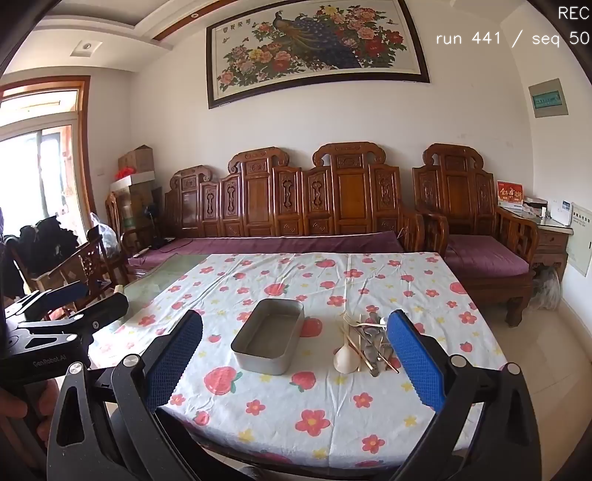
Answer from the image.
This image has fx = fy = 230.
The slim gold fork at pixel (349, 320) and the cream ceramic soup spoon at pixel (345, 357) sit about 154 millimeters from each other.
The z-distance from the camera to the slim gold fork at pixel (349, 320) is 558 millimeters.
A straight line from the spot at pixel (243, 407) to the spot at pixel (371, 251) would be 1068 millimeters long.
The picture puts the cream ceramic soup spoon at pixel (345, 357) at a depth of 412 millimeters.
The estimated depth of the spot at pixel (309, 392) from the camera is 368 millimeters.
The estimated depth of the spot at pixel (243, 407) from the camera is 342 millimeters.
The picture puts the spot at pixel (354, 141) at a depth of 1435 millimeters.
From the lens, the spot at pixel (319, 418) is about 311 millimeters away.
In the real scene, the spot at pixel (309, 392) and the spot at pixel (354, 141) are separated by 1529 millimeters, point to point.
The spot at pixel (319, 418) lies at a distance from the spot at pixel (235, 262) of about 789 millimeters.
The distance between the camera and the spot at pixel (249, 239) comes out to 1686 millimeters.
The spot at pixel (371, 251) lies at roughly 1228 millimeters from the camera.
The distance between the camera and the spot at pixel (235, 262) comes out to 999 millimeters.
